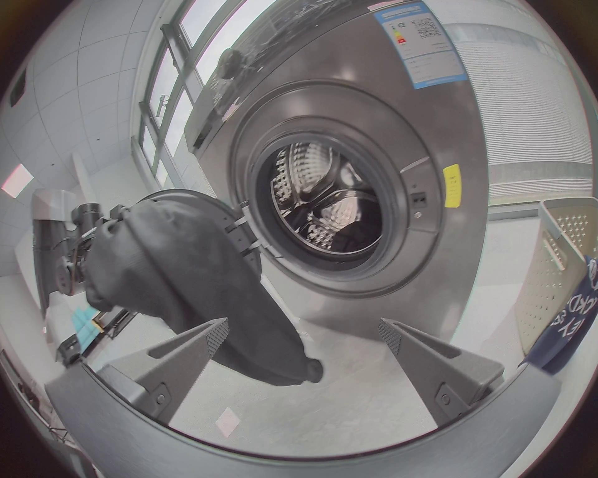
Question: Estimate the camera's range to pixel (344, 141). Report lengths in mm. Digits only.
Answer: 196

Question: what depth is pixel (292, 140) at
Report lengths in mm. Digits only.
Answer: 231

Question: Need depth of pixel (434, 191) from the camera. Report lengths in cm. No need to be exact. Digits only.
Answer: 17

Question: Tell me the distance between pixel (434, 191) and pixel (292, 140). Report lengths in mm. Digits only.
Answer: 218

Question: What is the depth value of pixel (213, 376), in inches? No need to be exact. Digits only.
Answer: 18

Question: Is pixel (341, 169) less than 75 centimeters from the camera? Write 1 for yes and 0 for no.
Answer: 1

